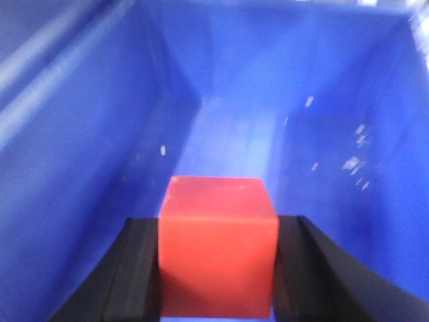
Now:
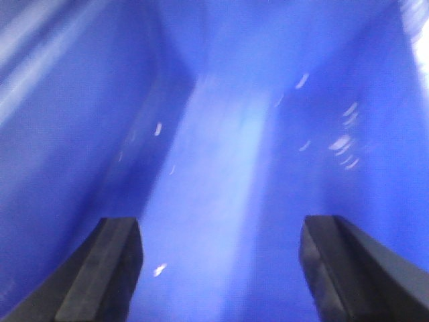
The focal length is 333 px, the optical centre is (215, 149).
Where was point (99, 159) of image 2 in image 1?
[101, 182]
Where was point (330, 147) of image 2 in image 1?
[341, 167]
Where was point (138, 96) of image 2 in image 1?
[142, 115]
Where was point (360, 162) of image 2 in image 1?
[372, 185]
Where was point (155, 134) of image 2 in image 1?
[161, 153]
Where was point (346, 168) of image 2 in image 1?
[360, 188]
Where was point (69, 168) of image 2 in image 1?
[69, 193]
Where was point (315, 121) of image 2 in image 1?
[325, 139]
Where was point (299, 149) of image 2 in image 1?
[310, 170]
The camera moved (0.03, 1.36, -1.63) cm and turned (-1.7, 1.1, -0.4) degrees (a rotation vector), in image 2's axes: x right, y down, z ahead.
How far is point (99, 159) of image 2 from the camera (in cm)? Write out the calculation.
In image 1: (101, 182)
Lens distortion: small
Without the rotation = (101, 182) rotated by (1.7, -1.1, 0.4) degrees = (94, 171)
Shift in y = 171 - 159 = 12 px
Pixels from centre = 171 - 149 = 22 px
Depth = (focal length * move down - pixels from centre * move ahead) / shift = (333 * 1.36 - 22 * (-1.63)) / 12 = (452.88 - (-35.86)) / 12 = 488.74 / 12 = 40.7 cm
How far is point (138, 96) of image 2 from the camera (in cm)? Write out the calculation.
In image 1: (142, 115)
Lens distortion: small
Without the rotation = (142, 115) rotated by (1.7, -1.1, 0.4) degrees = (135, 104)
Shift in y = 104 - 96 = 8 px, too small to triangulate
Estimated depth: about 48.4 cm
